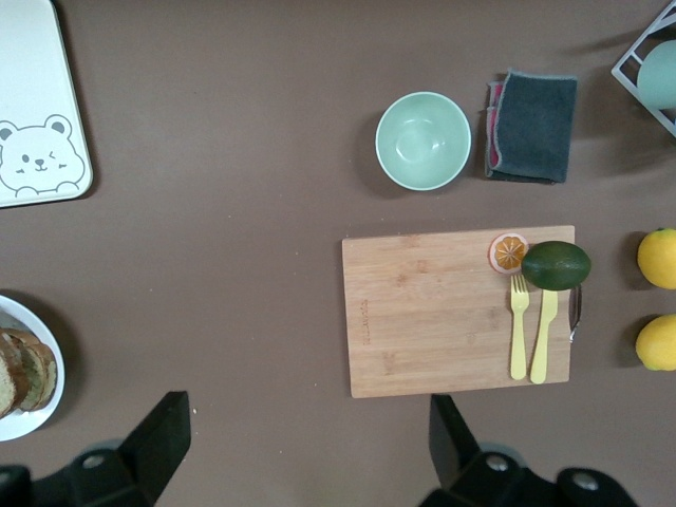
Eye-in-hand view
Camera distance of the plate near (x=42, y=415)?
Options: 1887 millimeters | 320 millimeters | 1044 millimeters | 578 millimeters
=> 578 millimeters
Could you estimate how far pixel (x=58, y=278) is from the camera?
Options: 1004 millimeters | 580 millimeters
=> 580 millimeters
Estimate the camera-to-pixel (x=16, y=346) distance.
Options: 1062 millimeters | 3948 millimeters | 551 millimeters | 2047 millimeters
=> 551 millimeters
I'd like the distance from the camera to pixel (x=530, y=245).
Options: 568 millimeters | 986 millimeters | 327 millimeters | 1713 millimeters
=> 568 millimeters
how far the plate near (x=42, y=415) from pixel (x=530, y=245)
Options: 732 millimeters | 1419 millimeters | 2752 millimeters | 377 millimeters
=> 732 millimeters
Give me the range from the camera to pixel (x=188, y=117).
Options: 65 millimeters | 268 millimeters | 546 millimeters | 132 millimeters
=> 546 millimeters
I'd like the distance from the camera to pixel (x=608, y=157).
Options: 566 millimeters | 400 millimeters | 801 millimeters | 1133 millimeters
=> 566 millimeters
